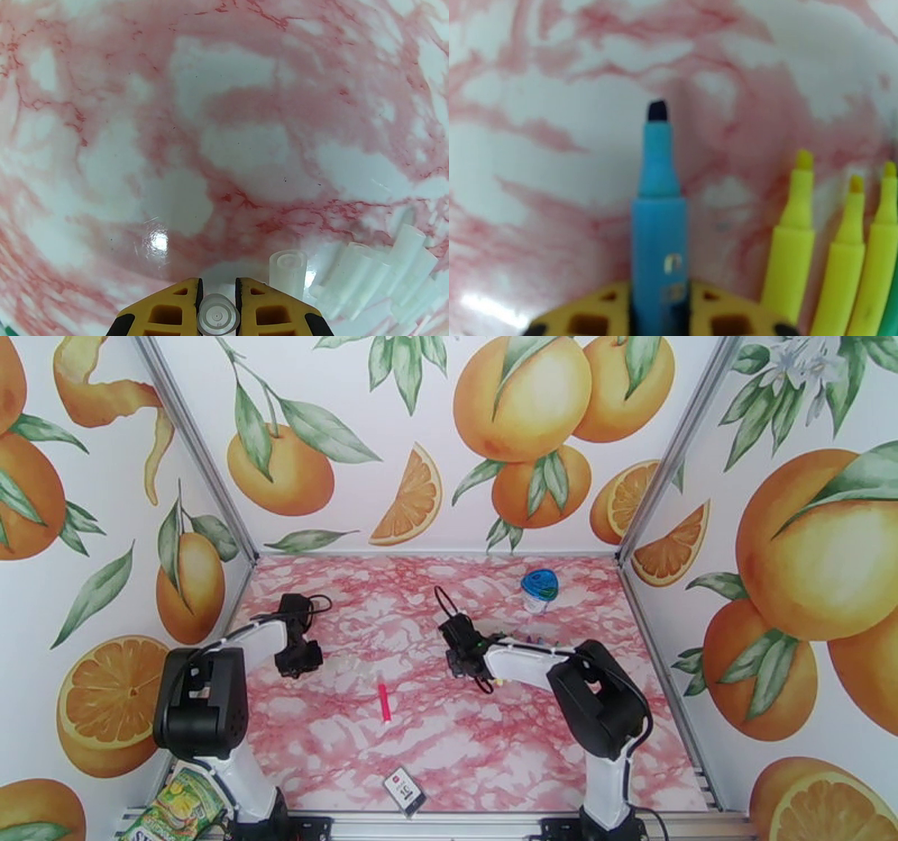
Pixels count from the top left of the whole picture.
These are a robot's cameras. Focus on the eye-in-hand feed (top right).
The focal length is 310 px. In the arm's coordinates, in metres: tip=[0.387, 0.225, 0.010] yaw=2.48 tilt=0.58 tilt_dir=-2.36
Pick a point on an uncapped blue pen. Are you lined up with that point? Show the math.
Uncapped blue pen: pixel (658, 213)
Spot straight below the gripper: (670, 298)
Offset right in the image ≈ -0.005 m
Offset up in the image ≈ 0.031 m
Image right, in the arm's axes = (cos(yaw), sin(yaw)) = (cos(2.48), sin(2.48)) = (-0.789, 0.614)
Image up, in the arm's axes = (-sin(yaw), cos(yaw)) = (-0.614, -0.789)
Move = offset right × image right + offset up × image up = -0.005 × (-0.789, 0.614) + 0.031 × (-0.614, -0.789) = (-0.015, -0.028) m
Goal = tip + move = (0.387, 0.225) + (-0.015, -0.028) = (0.372, 0.197) m
Distance to move = √((-0.015)² + (-0.028)²) = 0.032 m
Lined up (within 0.02 m)? 0.032 ≥ 0.02, so no
